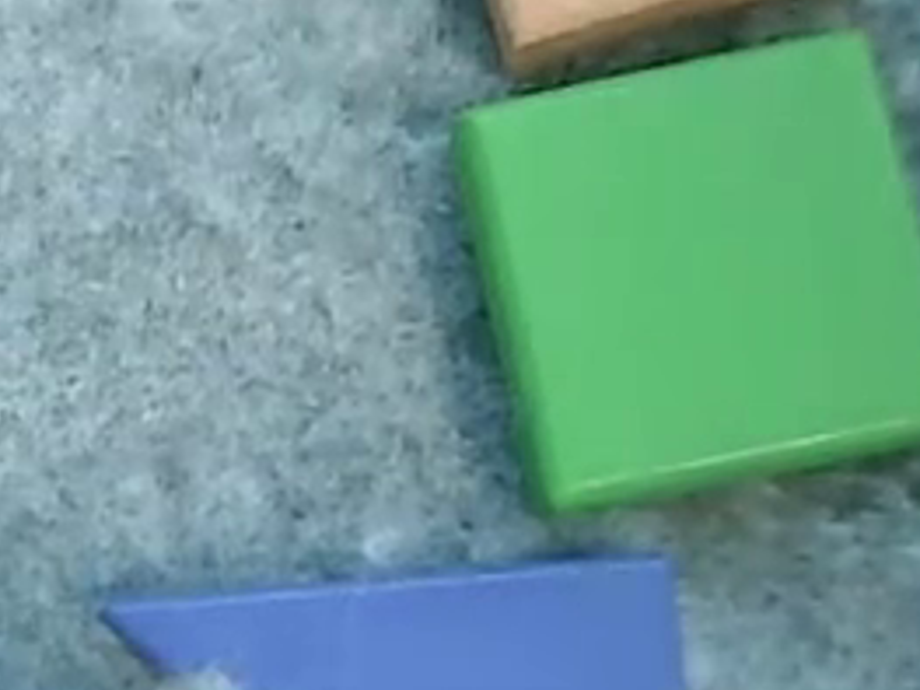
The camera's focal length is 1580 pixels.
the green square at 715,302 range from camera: 13 cm
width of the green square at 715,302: 4 cm
